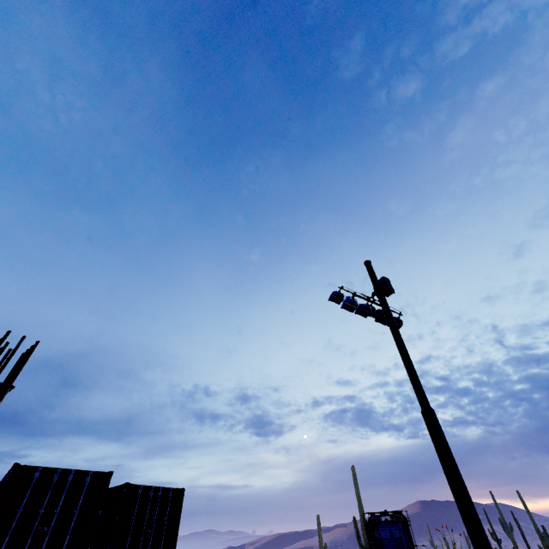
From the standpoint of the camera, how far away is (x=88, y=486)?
305 inches

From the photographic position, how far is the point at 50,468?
24.5ft

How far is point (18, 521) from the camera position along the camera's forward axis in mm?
6621

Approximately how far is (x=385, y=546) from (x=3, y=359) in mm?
17139

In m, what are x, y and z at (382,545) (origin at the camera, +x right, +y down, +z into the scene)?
(5.06, 12.75, 12.89)

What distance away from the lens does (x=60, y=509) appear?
7145 millimetres

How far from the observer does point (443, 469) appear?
627 centimetres

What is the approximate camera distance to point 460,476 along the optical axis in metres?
6.05

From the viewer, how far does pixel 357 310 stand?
9594mm

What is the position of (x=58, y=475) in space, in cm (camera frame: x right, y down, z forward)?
(-586, 547, 746)

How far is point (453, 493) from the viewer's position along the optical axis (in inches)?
235

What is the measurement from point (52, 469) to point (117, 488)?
3.30 meters

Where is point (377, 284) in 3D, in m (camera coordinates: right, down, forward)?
(3.79, 0.36, 10.15)

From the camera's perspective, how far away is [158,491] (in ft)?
33.4
